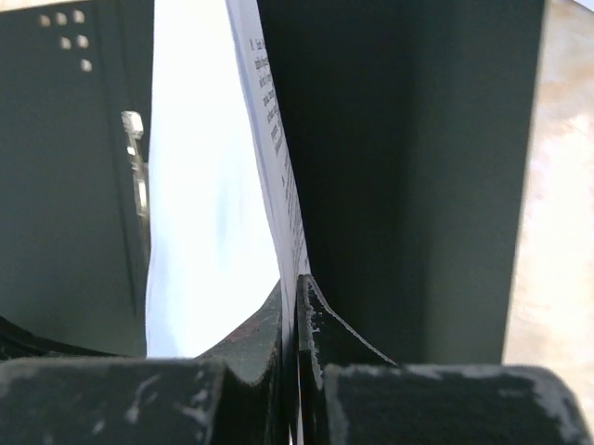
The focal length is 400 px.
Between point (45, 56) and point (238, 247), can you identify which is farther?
point (45, 56)

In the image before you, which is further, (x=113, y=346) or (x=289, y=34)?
(x=113, y=346)

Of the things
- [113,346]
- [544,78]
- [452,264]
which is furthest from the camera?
[113,346]

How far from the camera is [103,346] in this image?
33.4 centimetres

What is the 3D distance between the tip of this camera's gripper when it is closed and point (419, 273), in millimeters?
99

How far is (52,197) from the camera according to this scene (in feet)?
1.028

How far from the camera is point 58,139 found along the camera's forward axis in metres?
0.297

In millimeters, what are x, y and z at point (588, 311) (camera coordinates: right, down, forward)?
(146, 44, 194)

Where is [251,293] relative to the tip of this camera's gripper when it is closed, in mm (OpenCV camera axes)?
(-29, 24, 108)

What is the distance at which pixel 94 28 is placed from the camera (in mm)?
261

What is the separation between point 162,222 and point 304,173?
10.9cm

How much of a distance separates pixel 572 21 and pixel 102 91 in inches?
10.60

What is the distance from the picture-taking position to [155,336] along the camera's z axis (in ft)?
0.984

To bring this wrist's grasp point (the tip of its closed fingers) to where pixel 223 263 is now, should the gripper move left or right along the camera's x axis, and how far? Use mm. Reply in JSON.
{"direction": "left", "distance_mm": 48}

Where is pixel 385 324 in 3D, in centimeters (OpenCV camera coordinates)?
(5.2, 6.0, 23.6)

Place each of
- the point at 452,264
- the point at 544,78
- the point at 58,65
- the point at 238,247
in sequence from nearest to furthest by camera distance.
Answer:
the point at 544,78 < the point at 452,264 < the point at 238,247 < the point at 58,65

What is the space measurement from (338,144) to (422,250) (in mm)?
74

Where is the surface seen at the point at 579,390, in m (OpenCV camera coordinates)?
(0.149, 0.089, 0.204)

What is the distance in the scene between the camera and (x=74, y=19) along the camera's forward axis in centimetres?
26.5

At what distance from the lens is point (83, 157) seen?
291 millimetres

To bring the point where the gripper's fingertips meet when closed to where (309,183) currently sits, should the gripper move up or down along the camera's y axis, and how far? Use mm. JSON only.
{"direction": "up", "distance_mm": 44}

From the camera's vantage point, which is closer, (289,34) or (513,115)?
(513,115)

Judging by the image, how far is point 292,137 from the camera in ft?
0.753

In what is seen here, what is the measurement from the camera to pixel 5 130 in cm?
31.5

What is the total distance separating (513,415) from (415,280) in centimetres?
19.9

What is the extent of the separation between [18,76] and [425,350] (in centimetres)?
33.9

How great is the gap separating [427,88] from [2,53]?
30.3 cm
